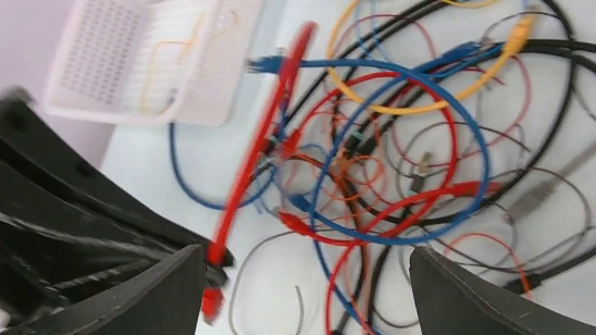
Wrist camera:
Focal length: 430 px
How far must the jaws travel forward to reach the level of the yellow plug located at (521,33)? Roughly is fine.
Projected onto the approach axis, the distance from the fingertips to the yellow plug located at (521,33) comes to 251mm.
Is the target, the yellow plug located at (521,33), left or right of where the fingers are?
Aligning the TCP with the yellow plug located at (521,33) requires a shift to the right.
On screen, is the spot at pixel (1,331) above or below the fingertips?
In the image, the spot at pixel (1,331) is below the fingertips.
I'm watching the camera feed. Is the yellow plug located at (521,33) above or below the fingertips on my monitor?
In the image, the yellow plug located at (521,33) is above the fingertips.
